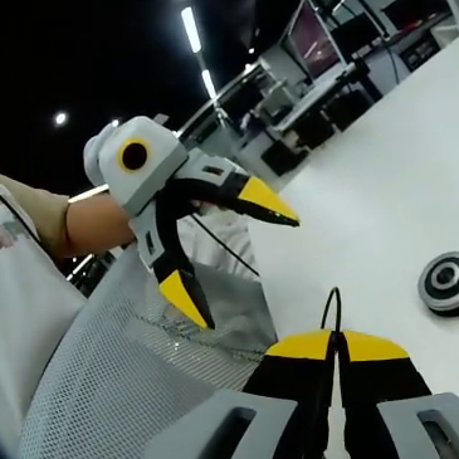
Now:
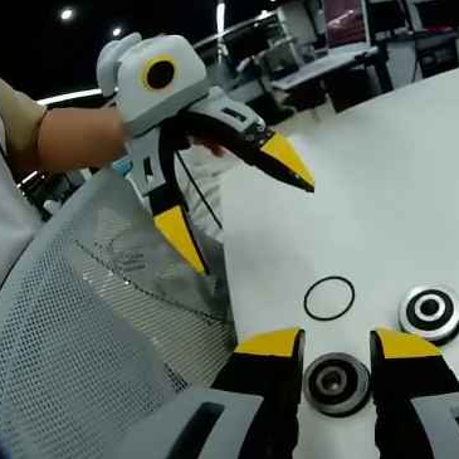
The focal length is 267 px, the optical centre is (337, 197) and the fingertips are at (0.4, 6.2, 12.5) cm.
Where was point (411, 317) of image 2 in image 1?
[430, 289]
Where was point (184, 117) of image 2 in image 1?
[174, 185]
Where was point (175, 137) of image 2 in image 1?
[173, 207]
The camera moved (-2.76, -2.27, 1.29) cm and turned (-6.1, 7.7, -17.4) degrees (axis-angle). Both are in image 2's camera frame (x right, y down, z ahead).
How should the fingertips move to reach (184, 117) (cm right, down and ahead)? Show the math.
Same point in image 1: (174, 185)
Lens distortion: too large to triangulate
Depth by eye ~ 18.7 cm
Right of the camera ~ -12.7 cm
Down from the camera ~ -6.6 cm
From the fingertips = (right, down, depth) - fingertips = (-12.7, -6.6, 18.7) - (0.4, 6.2, 12.5) = (-13.1, -12.8, 6.2) cm
Would the fingertips close on that exact spot? no
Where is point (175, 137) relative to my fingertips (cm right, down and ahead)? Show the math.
Same point in image 1: (173, 207)
Lens distortion: too large to triangulate
Depth by eye ~ 19.7 cm
Right of the camera ~ -14.1 cm
Down from the camera ~ -5.2 cm
From the fingertips = (right, down, depth) - fingertips = (-14.1, -5.2, 19.7) - (0.4, 6.2, 12.5) = (-14.5, -11.4, 7.2) cm
Would the fingertips close on that exact spot? no
